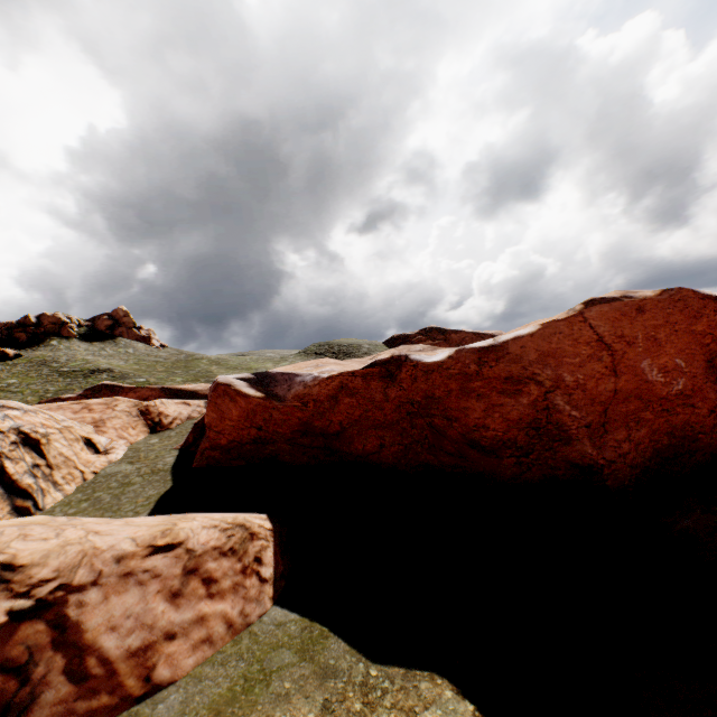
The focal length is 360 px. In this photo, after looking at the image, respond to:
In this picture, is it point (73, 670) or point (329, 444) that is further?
point (329, 444)

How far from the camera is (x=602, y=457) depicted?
51.3 ft

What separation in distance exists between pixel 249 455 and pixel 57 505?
9.53m

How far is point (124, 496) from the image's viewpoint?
61.9 feet

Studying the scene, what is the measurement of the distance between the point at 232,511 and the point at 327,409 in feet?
21.4

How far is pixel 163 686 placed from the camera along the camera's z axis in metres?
8.93

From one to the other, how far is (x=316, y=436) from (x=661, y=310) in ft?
56.9

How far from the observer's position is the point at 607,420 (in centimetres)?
1541

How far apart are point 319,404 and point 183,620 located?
407 inches

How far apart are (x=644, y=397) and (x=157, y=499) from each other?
76.8 feet

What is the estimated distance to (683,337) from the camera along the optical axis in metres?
15.4

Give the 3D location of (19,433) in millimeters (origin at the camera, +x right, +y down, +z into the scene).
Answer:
(-18182, 3997, 19234)

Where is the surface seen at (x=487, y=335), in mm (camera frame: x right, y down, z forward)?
(22435, -3982, 62156)

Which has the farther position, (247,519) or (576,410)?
(576,410)

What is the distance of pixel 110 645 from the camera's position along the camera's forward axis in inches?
356

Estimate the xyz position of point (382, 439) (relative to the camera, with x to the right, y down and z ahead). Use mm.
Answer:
(1281, 4319, 19062)

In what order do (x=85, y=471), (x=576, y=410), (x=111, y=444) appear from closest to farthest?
(x=576, y=410), (x=85, y=471), (x=111, y=444)

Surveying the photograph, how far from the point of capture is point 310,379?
18.7 m

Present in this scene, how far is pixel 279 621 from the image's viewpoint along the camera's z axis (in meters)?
10.7

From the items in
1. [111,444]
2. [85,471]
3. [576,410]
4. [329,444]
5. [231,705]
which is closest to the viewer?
[231,705]

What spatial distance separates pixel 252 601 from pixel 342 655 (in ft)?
10.8

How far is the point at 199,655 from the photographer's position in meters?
9.62
